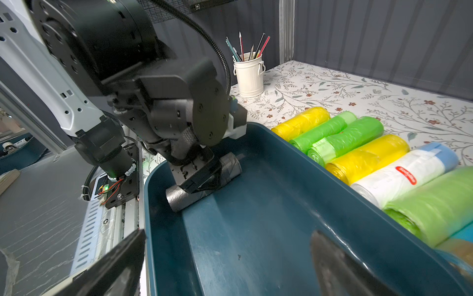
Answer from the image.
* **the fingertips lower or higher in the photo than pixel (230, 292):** Higher
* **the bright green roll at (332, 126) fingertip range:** 334mm
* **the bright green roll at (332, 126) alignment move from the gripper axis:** Right by 209mm, down by 32mm
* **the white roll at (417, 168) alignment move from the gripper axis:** Right by 267mm, down by 45mm
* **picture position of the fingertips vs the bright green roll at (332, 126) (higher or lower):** Lower
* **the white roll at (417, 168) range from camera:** 236mm
